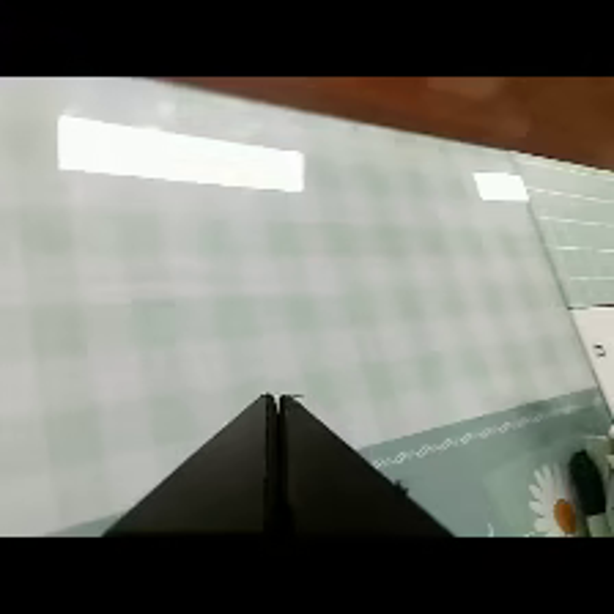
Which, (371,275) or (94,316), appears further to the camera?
(371,275)

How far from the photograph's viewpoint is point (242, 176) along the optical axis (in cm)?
64.7

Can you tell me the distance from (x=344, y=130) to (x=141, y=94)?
25.7 cm

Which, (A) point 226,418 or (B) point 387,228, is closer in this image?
(A) point 226,418

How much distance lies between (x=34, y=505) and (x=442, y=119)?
2.223 feet

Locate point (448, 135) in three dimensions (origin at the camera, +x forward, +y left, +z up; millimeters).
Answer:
(888, -218, 246)

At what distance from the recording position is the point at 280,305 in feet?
2.01

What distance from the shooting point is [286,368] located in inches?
23.18

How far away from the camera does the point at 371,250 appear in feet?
2.34

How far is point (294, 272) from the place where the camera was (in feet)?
2.10

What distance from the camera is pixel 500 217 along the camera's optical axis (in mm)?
887

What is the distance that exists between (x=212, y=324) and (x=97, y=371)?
4.38 inches

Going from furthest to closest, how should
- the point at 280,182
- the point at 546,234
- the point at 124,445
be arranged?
the point at 546,234, the point at 280,182, the point at 124,445

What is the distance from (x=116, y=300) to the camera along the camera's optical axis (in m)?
0.52

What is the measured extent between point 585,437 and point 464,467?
0.23 meters

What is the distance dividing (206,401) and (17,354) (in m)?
0.15

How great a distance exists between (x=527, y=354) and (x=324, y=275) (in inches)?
11.94

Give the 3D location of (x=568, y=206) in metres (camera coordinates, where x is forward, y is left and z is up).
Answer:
(1.012, -0.434, 0.170)

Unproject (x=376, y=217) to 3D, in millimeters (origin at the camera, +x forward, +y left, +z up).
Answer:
(739, -102, 112)

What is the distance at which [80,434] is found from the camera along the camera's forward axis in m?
0.47

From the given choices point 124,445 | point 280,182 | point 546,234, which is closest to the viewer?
point 124,445

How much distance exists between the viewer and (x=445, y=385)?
2.284ft
